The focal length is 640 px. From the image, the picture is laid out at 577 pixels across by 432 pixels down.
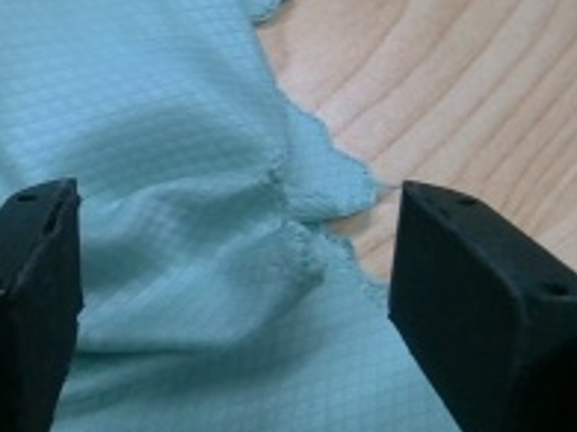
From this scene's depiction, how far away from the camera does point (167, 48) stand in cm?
14.4

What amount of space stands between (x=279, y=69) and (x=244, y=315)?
7.1cm

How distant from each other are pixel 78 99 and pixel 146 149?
1.8cm

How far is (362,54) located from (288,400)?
95 mm

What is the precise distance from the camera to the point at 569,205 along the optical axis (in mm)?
165

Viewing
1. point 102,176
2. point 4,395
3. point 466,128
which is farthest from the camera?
point 466,128

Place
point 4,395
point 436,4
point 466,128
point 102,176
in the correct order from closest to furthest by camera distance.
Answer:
point 4,395 < point 102,176 < point 466,128 < point 436,4

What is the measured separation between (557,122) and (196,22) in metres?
0.096

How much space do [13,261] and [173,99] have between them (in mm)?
71

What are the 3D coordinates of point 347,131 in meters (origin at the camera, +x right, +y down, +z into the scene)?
(0.014, -0.021, 0.165)

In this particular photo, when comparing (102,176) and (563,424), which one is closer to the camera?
(563,424)

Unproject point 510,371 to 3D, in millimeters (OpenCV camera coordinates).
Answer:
(23, 16, 73)

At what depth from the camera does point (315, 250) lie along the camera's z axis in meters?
0.143

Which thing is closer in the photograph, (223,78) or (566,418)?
(566,418)

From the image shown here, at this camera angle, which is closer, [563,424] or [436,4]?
[563,424]

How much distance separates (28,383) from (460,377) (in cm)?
5.1

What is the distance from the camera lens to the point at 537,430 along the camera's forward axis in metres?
0.075

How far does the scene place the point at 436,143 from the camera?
16.8 centimetres

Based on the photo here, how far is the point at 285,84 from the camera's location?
0.555ft

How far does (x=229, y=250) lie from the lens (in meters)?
0.136

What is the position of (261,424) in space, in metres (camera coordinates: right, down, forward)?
(-0.006, 0.041, 0.128)

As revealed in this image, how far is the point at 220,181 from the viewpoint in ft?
0.439

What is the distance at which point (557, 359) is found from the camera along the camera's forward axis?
72 millimetres
